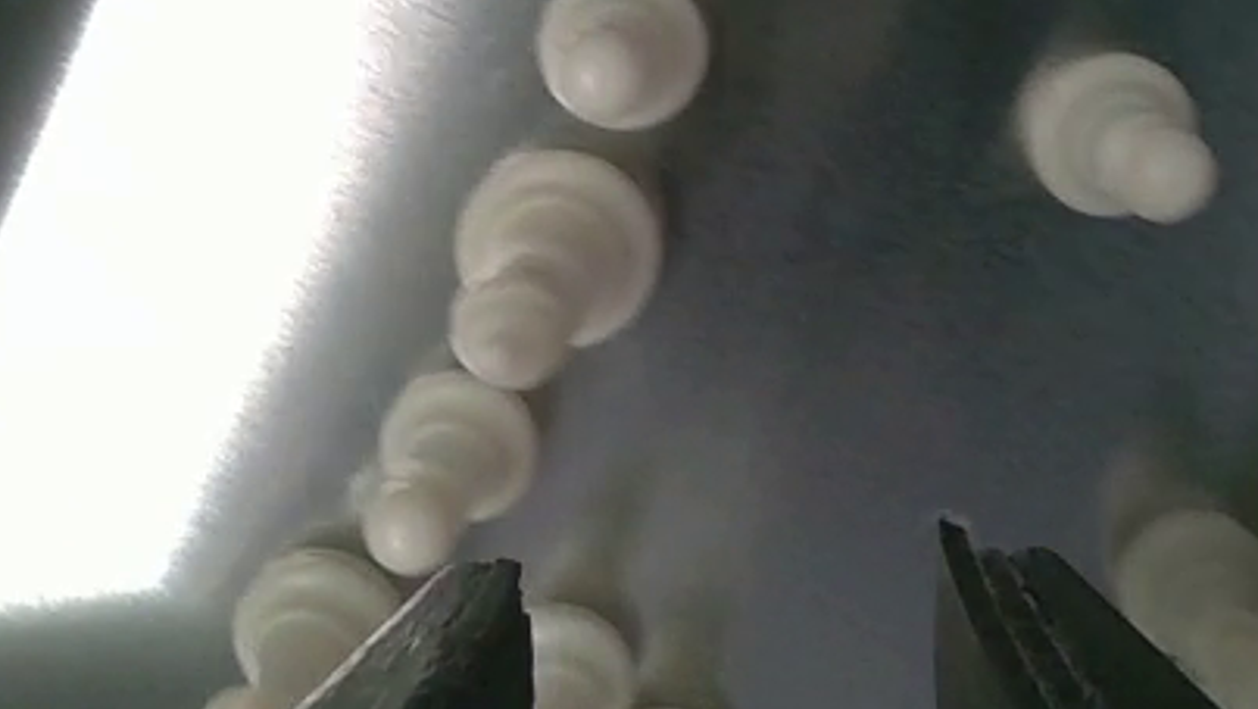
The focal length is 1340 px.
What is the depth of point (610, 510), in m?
0.144
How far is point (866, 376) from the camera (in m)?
0.141
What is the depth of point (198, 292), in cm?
14.0
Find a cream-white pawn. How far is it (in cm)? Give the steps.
Location: (560, 242)
Opposite edges: (549, 376), (565, 152)
Size in the image = sqrt((565 - 549)^2 + (376 - 152)^2) = 225 px
Real size ≈ 2.2 cm
Distance = focal length * real size / size in the image = 1340 * 2.2 / 225 = 13.1 cm
